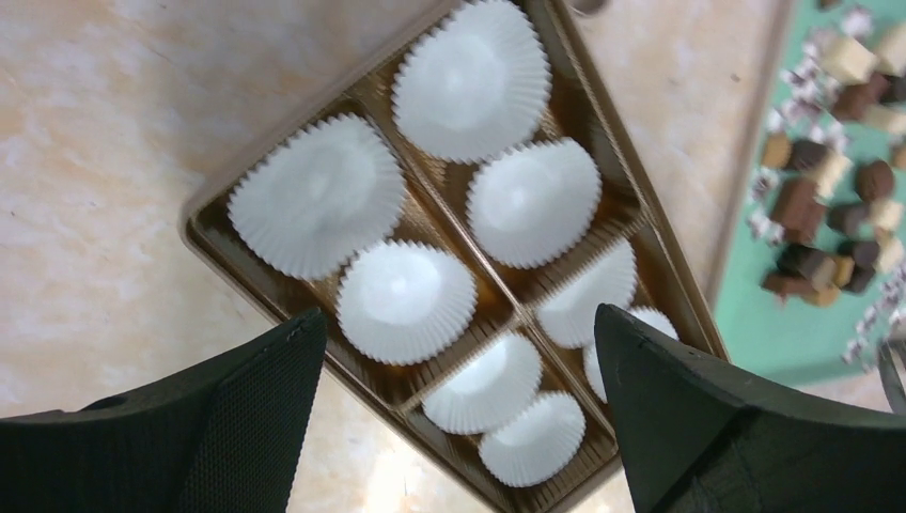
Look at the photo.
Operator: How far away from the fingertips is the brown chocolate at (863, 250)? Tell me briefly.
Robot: The straight-line distance between the gripper tips and the brown chocolate at (863, 250) is 429 mm.
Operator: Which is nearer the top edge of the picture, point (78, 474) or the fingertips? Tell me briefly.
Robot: The fingertips are closer to the top edge than point (78, 474).
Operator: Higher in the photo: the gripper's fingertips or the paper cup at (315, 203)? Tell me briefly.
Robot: The paper cup at (315, 203) is higher in the photo.
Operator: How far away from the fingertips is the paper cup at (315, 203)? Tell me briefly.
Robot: The straight-line distance between the gripper tips and the paper cup at (315, 203) is 136 mm.
